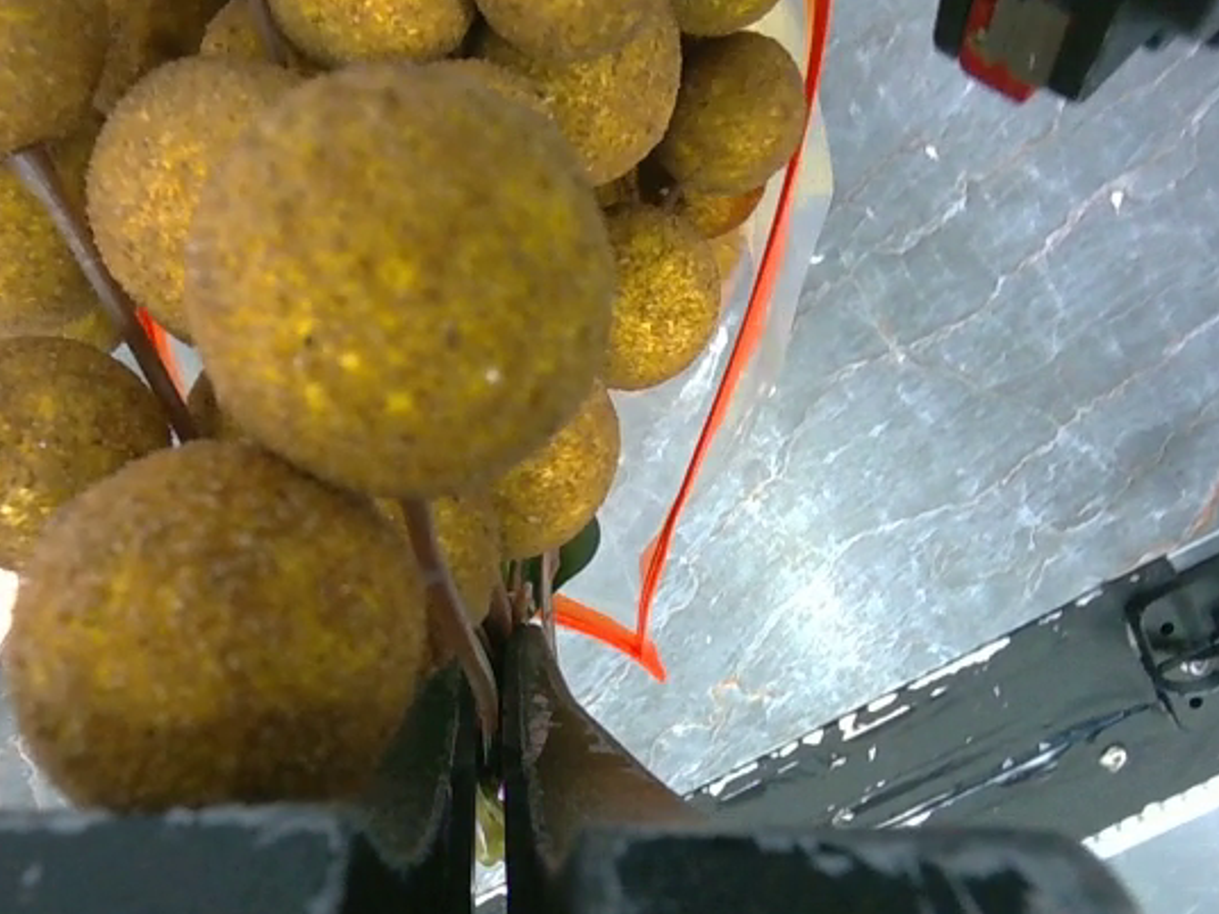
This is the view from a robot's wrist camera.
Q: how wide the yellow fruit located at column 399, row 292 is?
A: 1.1 inches
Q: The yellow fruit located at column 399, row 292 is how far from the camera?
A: 2.1 inches
